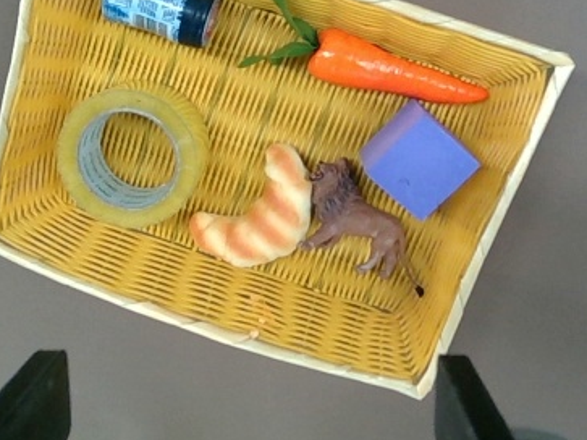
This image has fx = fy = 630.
When carrying the yellow basket at (304, 309) past obstacles, does the arm need less clearance than with the tape?
No.
Scanned at equal distance, which of the tape or the yellow basket at (304, 309) would fill more pixels of a time-of-flight sensor's image?
The yellow basket.
If the image were rotated by two quarter turns, would the tape sit on the left or right?
Right.
